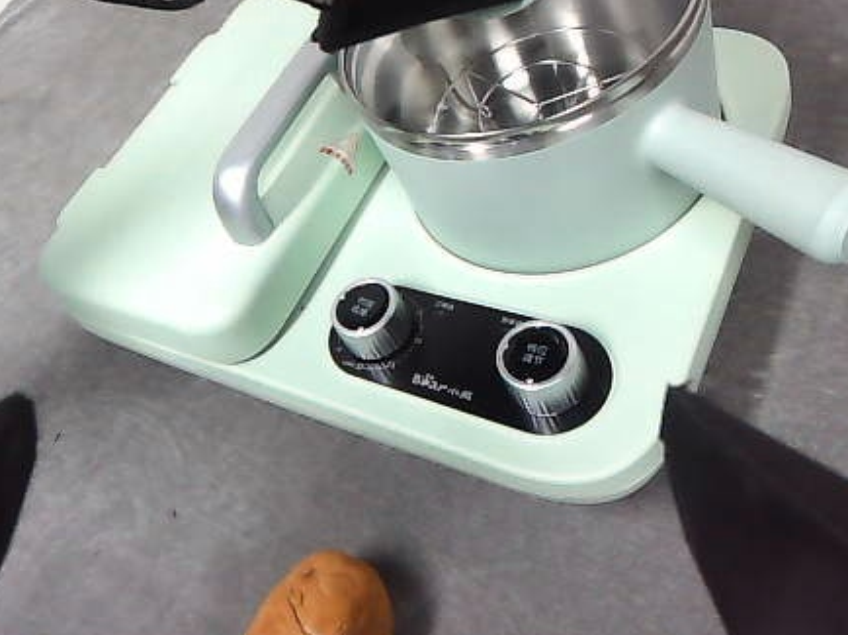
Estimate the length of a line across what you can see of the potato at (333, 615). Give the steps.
True size ≈ 5.5 cm
Edge pixels: (256, 615), (391, 615)
Size in pixels = 391 − 256 = 135 px
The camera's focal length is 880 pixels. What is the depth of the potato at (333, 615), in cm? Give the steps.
Depth = focal length × true size ÷ size in pixels = 880 × 5.5 ÷ 135 = 35.9 cm
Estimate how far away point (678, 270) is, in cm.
37.2
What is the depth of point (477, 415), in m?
0.36
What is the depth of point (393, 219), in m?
0.46
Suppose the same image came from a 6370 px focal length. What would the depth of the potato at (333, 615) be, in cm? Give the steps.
Depth = focal length × true size ÷ size in pixels = 6370 × 5.5 ÷ 135 = 259.5 cm
